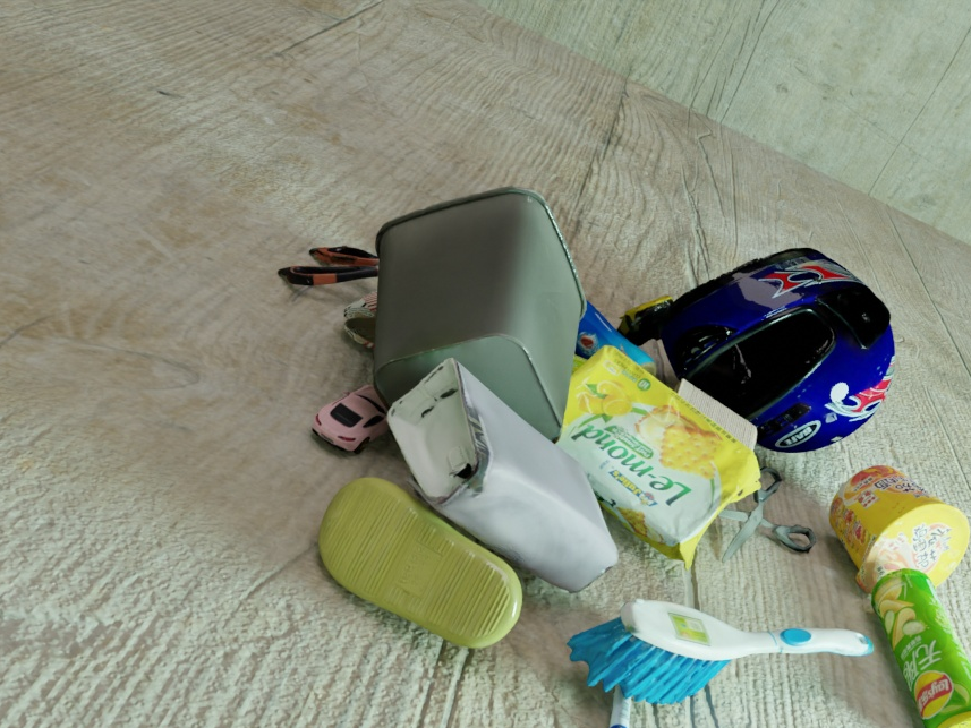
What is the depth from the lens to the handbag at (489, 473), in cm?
91.6
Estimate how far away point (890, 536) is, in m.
1.163
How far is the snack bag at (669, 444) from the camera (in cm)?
111.4
